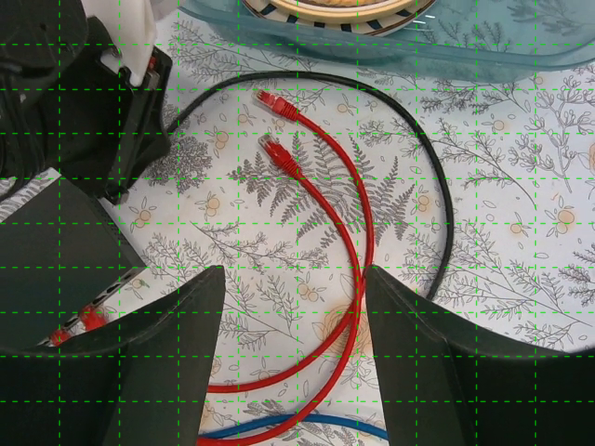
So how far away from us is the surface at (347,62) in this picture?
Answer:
32.1 cm.
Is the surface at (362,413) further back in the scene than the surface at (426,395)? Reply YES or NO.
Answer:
YES.
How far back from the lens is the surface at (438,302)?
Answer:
29.5 cm.
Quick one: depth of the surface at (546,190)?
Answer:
30.2 cm.
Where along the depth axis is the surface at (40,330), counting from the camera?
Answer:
28.3 cm.
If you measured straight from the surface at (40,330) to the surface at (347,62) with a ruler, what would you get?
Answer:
33.6 cm.
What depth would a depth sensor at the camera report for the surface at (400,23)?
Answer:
28.4 cm.
